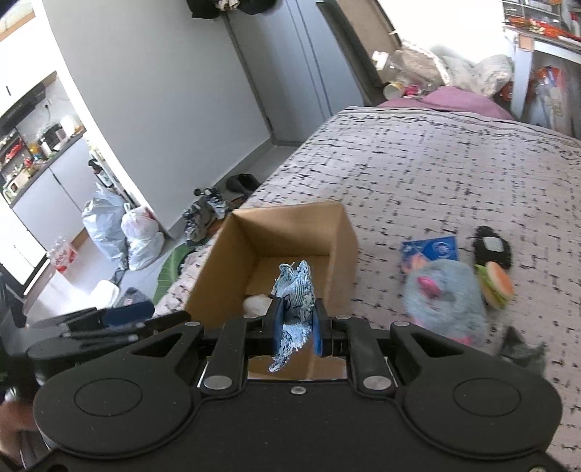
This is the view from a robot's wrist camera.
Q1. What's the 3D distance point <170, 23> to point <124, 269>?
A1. 54.2 inches

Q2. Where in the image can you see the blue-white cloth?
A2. <294, 298>

